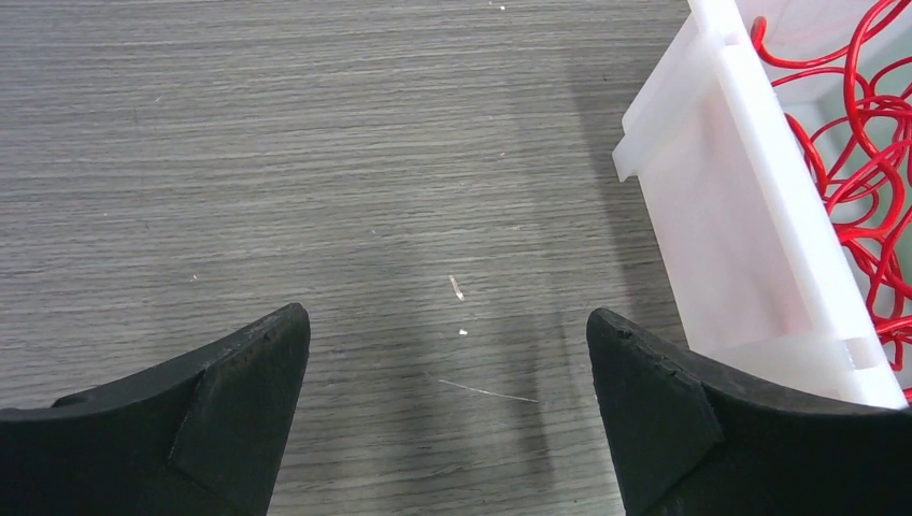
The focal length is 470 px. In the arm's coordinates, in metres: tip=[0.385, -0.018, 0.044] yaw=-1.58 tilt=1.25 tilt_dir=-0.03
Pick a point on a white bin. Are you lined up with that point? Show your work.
White bin: at (768, 296)
Where the gripper would land if lowered straight down: (445, 335)
Gap right in the image: about 0.090 m
Gap up in the image: about 0.000 m
Image right, in the arm's axes = (cos(yaw), sin(yaw)) = (cos(-1.58), sin(-1.58)) = (-0.009, -1.000)
Image up, in the arm's axes = (-sin(yaw), cos(yaw)) = (1.000, -0.009)
Move = gap right * image right + gap up * image up = 0.090 * (-0.009, -1.000) + 0.000 * (1.000, -0.009) = (-0.001, -0.090) m
Goal = tip + move = (0.385, -0.018) + (-0.001, -0.090) = (0.384, -0.108) m
Distance to move = sqrt((-0.001)^2 + (-0.090)^2) = 0.090 m
Lined up (within 0.02 m)? 0.090 >= 0.02, so no
